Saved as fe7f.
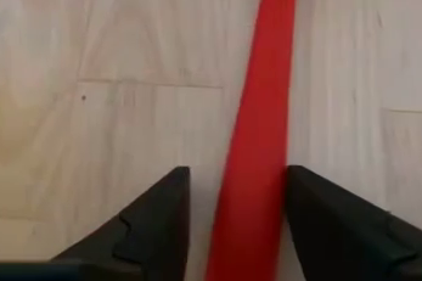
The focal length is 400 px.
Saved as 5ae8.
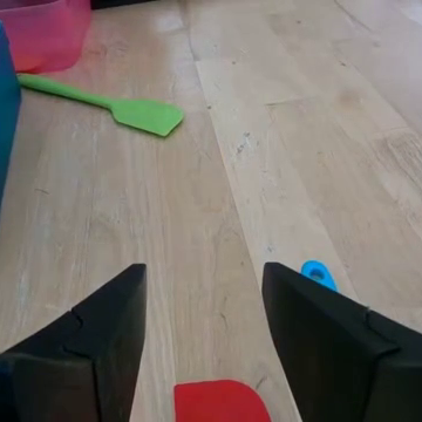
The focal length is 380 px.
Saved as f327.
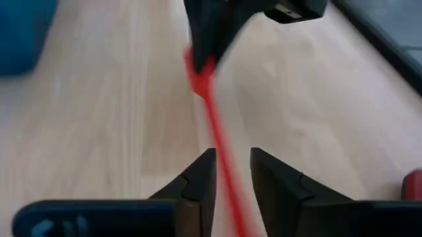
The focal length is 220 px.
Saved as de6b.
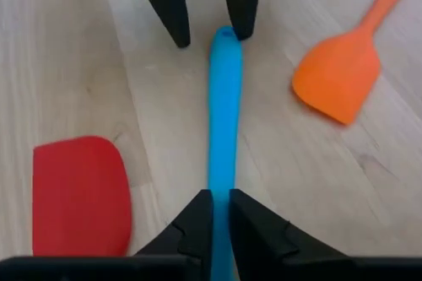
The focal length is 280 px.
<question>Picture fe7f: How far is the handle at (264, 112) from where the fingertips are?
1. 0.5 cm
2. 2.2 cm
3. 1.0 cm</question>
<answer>2.</answer>
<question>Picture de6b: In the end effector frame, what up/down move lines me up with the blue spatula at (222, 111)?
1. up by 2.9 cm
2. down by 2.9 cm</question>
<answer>1.</answer>
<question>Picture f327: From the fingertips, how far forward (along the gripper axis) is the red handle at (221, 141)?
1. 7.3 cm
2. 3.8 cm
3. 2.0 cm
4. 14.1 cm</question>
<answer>1.</answer>
